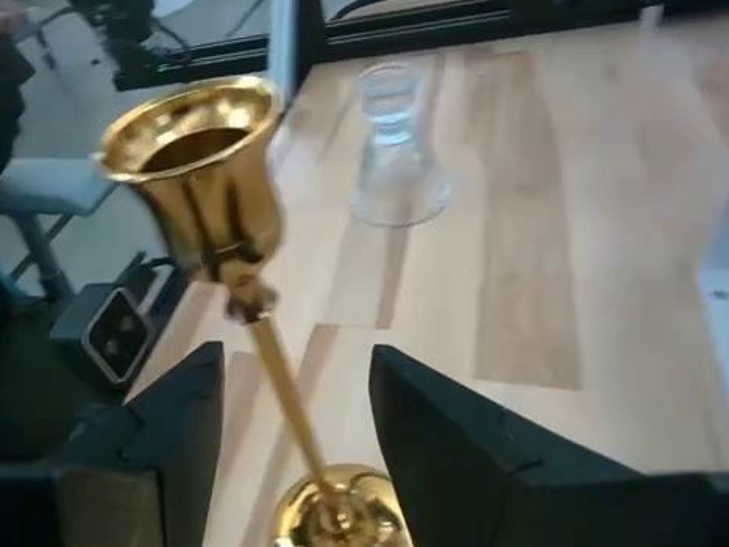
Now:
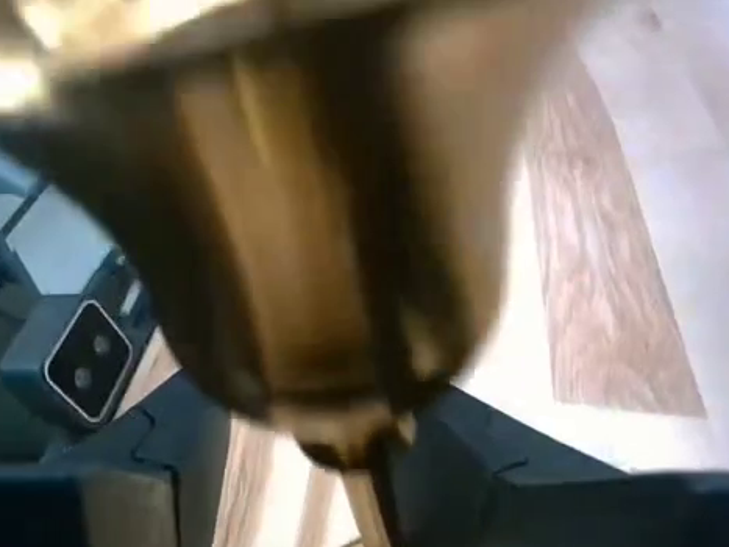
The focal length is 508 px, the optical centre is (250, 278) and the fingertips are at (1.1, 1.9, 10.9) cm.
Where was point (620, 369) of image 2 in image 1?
[528, 356]
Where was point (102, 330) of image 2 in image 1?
[127, 313]
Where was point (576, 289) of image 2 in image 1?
[504, 296]
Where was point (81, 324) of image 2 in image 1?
[113, 306]
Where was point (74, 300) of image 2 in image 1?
[108, 287]
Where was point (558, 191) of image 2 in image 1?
[505, 217]
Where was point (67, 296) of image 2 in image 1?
[103, 284]
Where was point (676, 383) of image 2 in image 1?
[569, 366]
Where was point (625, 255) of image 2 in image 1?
[548, 270]
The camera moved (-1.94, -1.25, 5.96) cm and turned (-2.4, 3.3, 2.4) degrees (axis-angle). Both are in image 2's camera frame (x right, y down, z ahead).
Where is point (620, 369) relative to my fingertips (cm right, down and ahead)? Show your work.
Match in image 1: (528, 356)
Lens distortion: small
With the camera's turn undone = (528, 356) rotated by (2.4, -3.3, -2.4) degrees = (492, 322)
Shift in x = 492 − 620 = -128 px
Pixels from centre = 492 − 250 = 242 px
Depth = (focal length × move right − pixels from centre × move ahead) / shift = (508 × (-1.94) − 242 × 5.96) / (-128) = (-985.52 − 1442.32) / (-128) = -2427.84 / (-128) = 19.0 cm
Right of the camera ≈ 14.0 cm
Down from the camera ≈ 3.4 cm
Offset = (right, down, depth) − fingertips = (14.0, 3.4, 19.0) − (1.1, 1.9, 10.9) = (12.9, 1.5, 8.1) cm
Between the fingers? no
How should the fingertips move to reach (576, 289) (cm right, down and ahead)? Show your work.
Match in image 1: (504, 296)
Lens distortion: small
With the camera's turn undone = (504, 296) rotated by (2.4, -3.3, -2.4) degrees = (468, 265)
Shift in x = 468 − 576 = -108 px
Pixels from centre = 468 − 250 = 218 px
Depth = (focal length × move right − pixels from centre × move ahead) / shift = (508 × (-1.94) − 218 × 5.96) / (-108) = (-985.52 − 1299.28) / (-108) = -2284.8 / (-108) = 21.2 cm
Right of the camera ≈ 13.8 cm
Down from the camera ≈ 0.5 cm
Offset = (right, down, depth) − fingertips = (13.8, 0.5, 21.2) − (1.1, 1.9, 10.9) = (12.7, -1.4, 10.3) cm
Between the fingers? no
